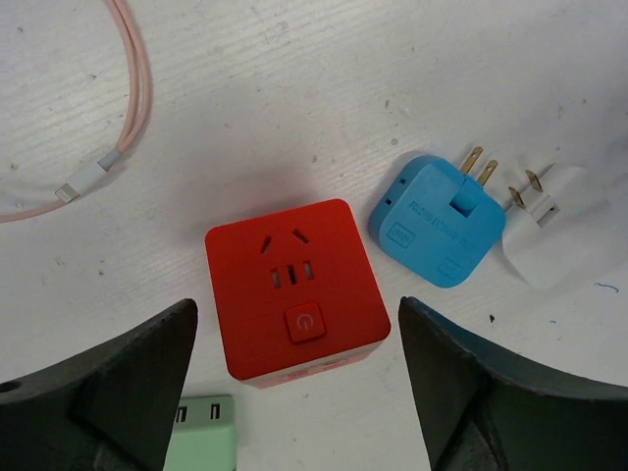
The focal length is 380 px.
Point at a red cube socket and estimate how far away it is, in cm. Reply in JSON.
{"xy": [299, 304], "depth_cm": 14.1}
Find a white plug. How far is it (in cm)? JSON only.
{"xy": [556, 218], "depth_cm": 22.4}
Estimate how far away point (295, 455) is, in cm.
25.5
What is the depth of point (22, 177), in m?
0.16
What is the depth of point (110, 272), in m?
0.19
